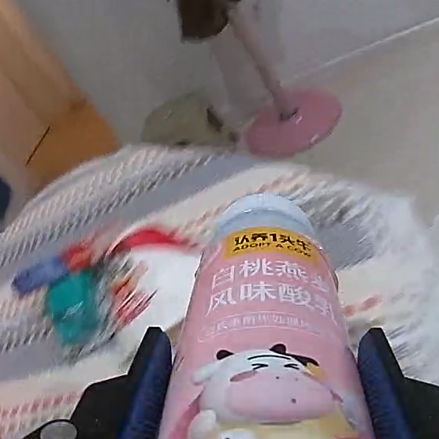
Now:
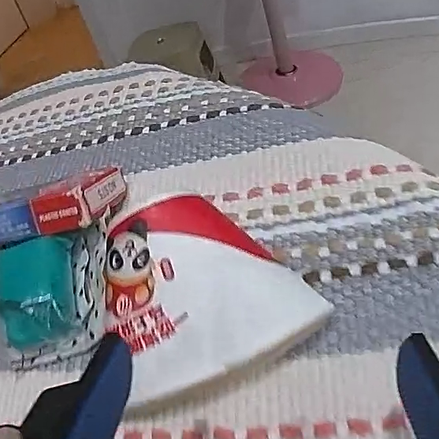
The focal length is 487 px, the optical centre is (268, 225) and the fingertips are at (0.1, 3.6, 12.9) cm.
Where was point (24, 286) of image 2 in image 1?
[66, 304]
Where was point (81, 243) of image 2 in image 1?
[96, 274]
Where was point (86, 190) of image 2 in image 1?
[95, 239]
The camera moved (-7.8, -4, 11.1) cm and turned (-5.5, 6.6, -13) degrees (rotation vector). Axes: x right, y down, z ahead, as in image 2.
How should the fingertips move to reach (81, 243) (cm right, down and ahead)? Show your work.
In image 1: (96, 274)
Lens distortion: large, but it has little effect on this depth
Corrected for the turn = (96, 274) rotated by (5.5, -6.6, 13) degrees = (29, 180)
Disparity in y = 180 - 243 = -63 px
Pixels from centre = 180 - 225 = -45 px
Depth = (focal length * move down - pixels from centre * move ahead) / disparity = (487 * (-4) - (-45) * 11.1) / (-63) = (-1948 - (-499.5)) / (-63) = -1448.5 / (-63) = 23.0 cm
Right of the camera: about -9.3 cm
Down from the camera: about 0.9 cm
From the fingertips = (right, down, depth) - fingertips = (-9.3, 0.9, 23.0) - (0.1, 3.6, 12.9) = (-9.4, -2.7, 10.1) cm
Would closing now pinch that exact spot? no
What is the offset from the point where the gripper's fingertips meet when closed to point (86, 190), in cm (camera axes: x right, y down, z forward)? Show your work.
In image 1: (95, 239)
Lens distortion: too large to triangulate
Depth by eye: about 21.8 cm
Right of the camera: about -8.6 cm
Down from the camera: about -1.6 cm
From the fingertips = (right, down, depth) - fingertips = (-8.6, -1.6, 21.8) - (0.1, 3.6, 12.9) = (-8.7, -5.2, 8.9) cm
Would closing now pinch that exact spot? no
